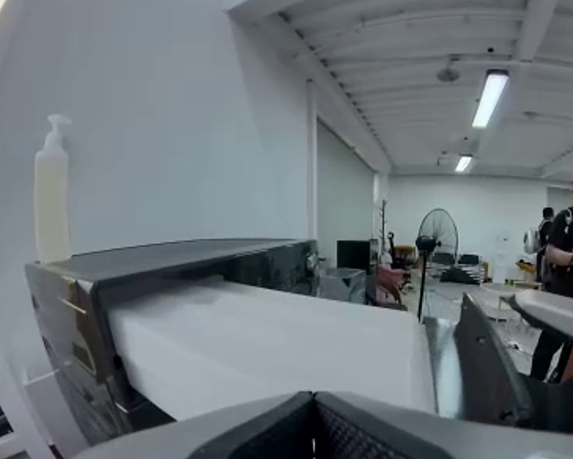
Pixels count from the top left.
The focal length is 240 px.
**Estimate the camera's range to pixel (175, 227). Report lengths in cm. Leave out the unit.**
111.2

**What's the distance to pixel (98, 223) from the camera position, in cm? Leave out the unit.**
82.0

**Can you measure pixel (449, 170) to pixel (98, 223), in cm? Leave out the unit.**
607.3

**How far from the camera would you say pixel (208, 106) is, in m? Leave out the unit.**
1.274

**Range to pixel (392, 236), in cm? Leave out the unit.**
501.0

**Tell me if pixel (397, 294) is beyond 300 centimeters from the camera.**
nope

